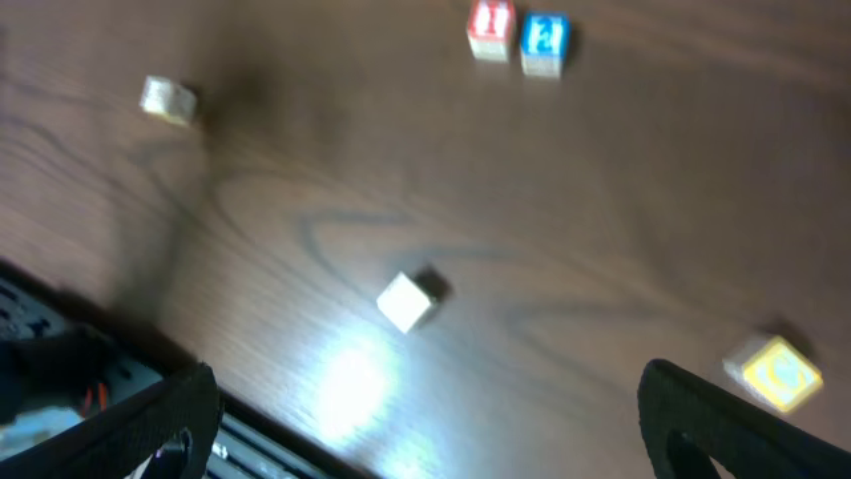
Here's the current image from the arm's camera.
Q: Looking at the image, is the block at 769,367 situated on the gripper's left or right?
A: Right, I think.
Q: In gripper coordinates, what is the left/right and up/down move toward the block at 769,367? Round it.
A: The gripper should go 21 centimeters right and 10 centimeters down.
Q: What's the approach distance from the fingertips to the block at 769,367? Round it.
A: About 13 centimeters, forward only.
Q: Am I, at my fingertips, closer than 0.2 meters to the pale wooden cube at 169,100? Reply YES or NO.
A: NO
